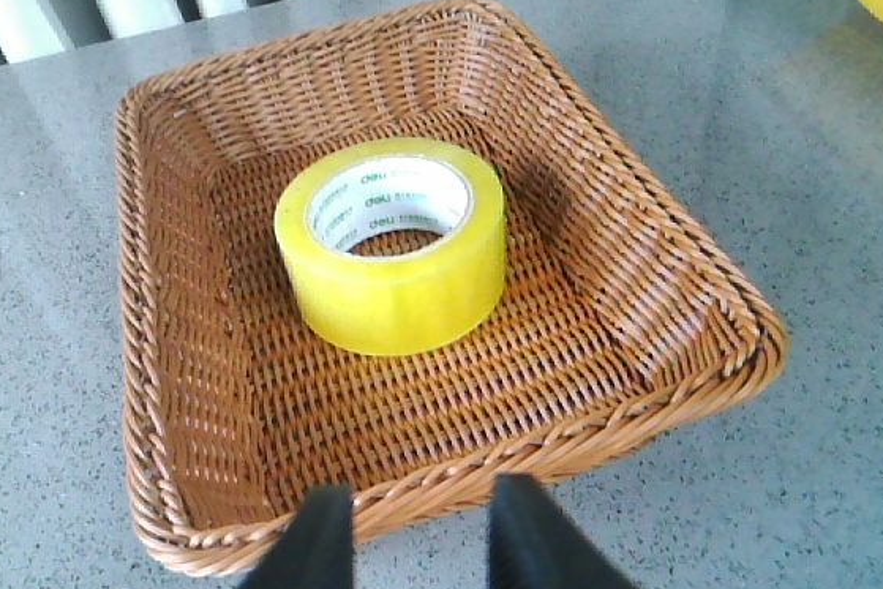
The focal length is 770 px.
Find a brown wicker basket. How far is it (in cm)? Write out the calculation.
Pixel: (626, 333)
Edge pixels: (125, 339), (674, 199)
Size in the image = √((674 − 125)² + (339 − 199)²) = 567 px
Physical size ≈ 23.8 cm
Depth = focal length × physical size ÷ size in the image = 770 × 23.8 ÷ 567 = 32.3 cm
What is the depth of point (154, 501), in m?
0.262
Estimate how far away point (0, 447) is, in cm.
37.0
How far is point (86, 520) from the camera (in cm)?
33.8
